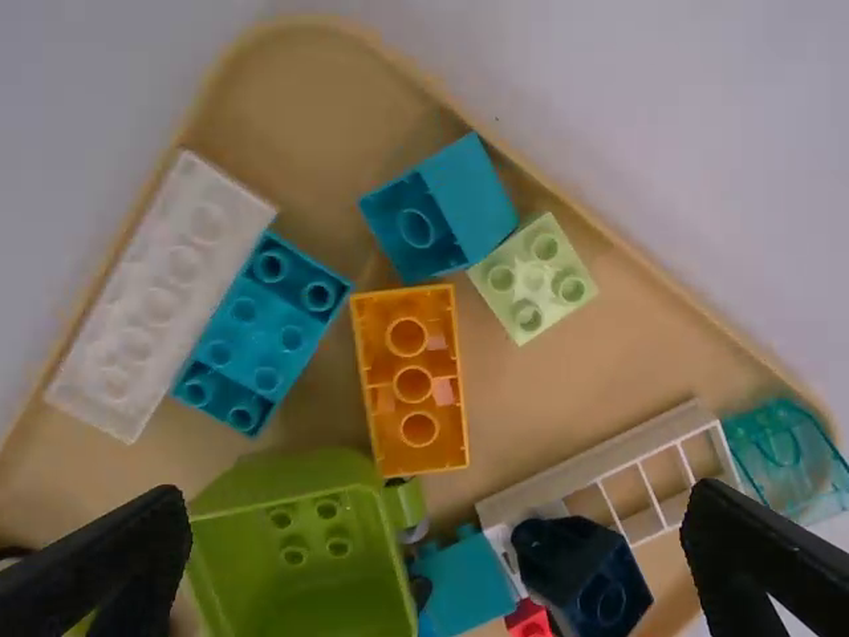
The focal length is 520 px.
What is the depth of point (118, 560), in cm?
7.4
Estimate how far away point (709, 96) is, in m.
0.174
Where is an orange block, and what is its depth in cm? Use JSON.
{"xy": [410, 380], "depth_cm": 17.4}
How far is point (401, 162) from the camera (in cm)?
17.1
